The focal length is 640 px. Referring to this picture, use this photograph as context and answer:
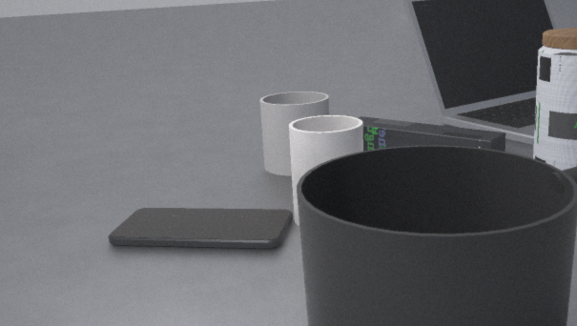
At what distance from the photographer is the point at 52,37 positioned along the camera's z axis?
2.76m

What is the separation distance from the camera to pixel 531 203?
43.6 centimetres

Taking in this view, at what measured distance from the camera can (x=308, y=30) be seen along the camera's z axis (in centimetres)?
247.7

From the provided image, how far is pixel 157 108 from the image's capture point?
1160 mm

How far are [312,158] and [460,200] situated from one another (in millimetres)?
137

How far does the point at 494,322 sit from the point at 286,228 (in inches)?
10.44

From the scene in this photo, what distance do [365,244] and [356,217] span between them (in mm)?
143

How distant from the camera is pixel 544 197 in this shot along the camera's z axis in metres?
0.42

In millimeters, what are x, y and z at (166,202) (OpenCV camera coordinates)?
(-127, 41, 675)

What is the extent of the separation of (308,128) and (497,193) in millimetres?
205

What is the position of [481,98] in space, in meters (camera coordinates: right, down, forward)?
(0.291, -0.097, 0.965)

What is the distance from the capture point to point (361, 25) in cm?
255.4

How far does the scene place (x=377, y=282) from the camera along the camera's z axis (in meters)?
0.34

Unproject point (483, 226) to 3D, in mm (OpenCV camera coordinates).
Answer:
(144, 47, 475)

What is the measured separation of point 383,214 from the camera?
49.0cm

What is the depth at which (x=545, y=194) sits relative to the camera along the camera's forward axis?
0.42 meters
